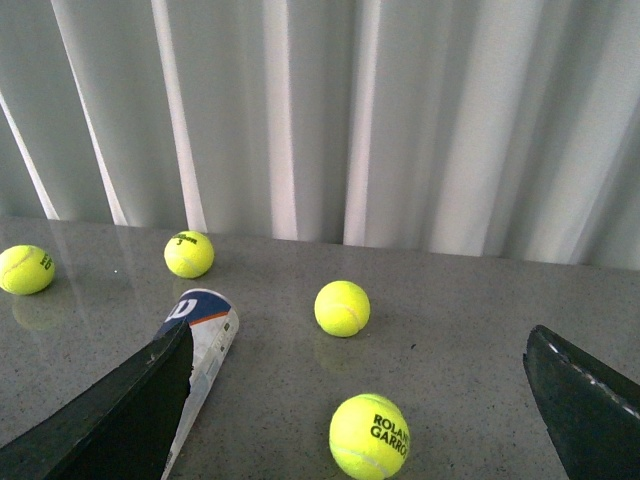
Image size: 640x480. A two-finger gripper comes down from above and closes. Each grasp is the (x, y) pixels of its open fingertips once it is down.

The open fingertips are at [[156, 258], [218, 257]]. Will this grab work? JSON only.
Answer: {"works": true}

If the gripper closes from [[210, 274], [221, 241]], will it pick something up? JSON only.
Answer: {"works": false, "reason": "slips"}

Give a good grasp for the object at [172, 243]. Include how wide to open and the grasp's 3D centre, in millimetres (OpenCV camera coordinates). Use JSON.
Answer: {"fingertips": [[160, 262], [219, 250]], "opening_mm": 83, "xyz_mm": [-187, 17, 574]}

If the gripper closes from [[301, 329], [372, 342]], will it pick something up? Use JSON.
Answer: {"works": false, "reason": "misses"}

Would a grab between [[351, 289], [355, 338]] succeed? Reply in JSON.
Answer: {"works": true}

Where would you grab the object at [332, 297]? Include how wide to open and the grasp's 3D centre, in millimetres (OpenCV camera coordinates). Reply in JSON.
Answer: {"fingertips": [[309, 306], [375, 315]], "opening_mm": 81, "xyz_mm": [27, 80, 485]}

